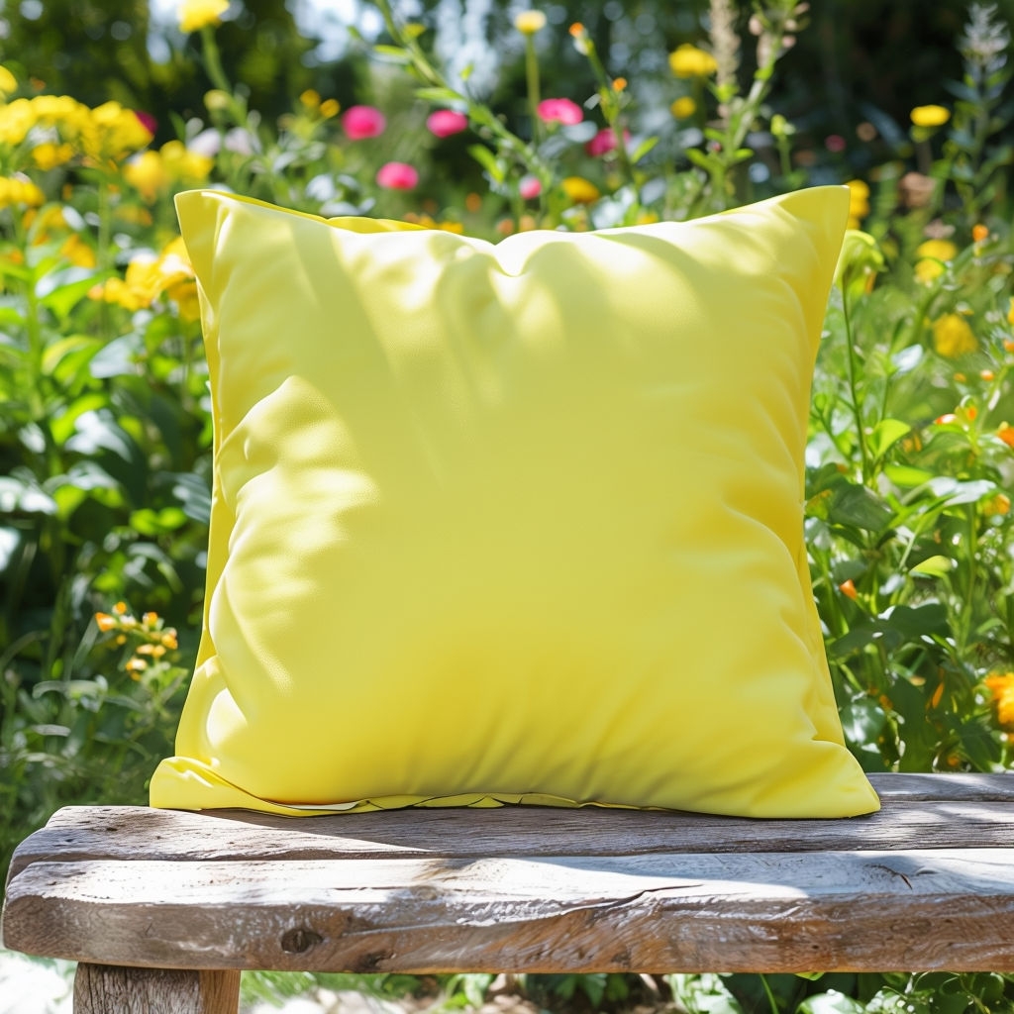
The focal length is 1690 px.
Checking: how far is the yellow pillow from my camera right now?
103.3 cm

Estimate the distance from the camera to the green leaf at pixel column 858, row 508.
124.1 cm

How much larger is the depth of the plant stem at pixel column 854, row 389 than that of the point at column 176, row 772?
21.6 cm

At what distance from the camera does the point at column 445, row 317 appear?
107.3 cm

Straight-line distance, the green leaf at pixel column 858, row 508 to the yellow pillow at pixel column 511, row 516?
32.9 cm

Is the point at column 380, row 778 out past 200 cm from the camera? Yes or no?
no

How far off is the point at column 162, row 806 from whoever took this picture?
107.2 cm

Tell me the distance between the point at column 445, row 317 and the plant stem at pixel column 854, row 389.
37.5 cm

